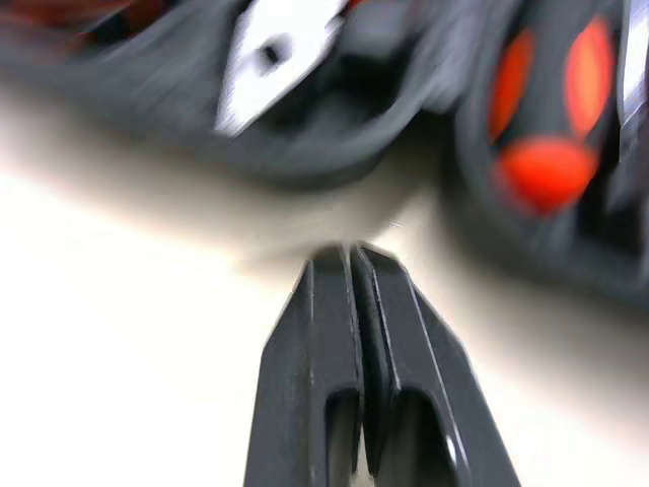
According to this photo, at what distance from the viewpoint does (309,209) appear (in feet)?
0.37

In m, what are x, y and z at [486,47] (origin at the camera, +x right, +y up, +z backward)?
(0.044, 0.054, -0.109)

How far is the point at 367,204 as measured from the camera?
0.11 meters

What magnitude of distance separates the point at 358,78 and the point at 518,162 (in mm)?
46

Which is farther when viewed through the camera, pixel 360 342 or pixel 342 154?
pixel 342 154

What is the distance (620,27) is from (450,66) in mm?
50

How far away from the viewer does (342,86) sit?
106mm

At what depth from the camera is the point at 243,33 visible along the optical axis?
103 mm

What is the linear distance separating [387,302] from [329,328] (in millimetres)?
11

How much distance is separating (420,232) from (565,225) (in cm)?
3.5

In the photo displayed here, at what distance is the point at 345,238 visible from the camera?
109 mm

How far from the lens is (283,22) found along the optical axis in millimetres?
103

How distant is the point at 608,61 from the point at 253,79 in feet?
0.30

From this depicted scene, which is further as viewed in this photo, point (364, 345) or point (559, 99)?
point (559, 99)

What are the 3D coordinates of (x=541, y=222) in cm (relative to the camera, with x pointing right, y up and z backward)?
(5.0, 0.5, -9.3)

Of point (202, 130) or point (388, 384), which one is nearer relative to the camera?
point (388, 384)

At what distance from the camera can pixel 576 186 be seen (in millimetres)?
95

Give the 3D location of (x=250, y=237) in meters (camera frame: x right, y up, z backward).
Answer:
(-0.020, 0.001, -0.109)

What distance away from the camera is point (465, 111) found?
10.1 centimetres

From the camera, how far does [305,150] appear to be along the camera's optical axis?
0.10 m

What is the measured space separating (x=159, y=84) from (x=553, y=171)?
9.9 centimetres
